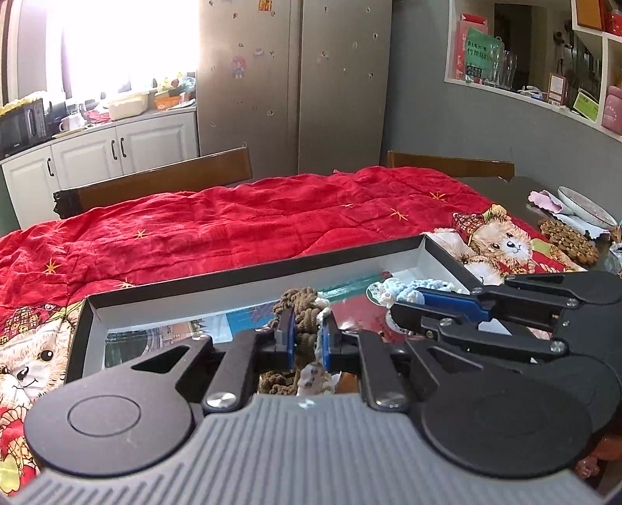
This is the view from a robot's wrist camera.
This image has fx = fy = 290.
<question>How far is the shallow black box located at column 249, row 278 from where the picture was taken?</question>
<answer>22.8 cm</answer>
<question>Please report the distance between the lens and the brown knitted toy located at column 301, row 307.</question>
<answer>14.7 cm</answer>
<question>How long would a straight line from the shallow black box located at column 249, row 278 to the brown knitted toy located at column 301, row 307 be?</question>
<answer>9.2 cm</answer>
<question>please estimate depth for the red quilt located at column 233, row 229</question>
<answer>33.2 cm</answer>
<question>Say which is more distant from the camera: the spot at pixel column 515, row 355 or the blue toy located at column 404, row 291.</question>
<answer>the blue toy located at column 404, row 291</answer>
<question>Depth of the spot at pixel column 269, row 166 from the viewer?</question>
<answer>128.0 cm</answer>
